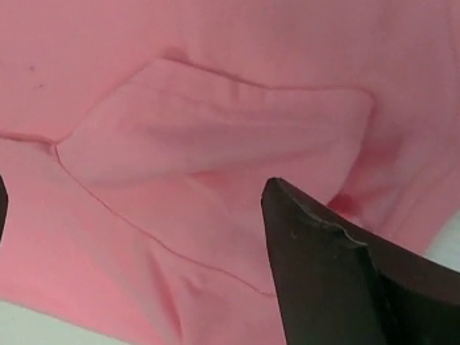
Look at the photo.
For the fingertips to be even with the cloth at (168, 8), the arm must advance 5.8 in.
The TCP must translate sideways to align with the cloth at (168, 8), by 0.5 in to the right.
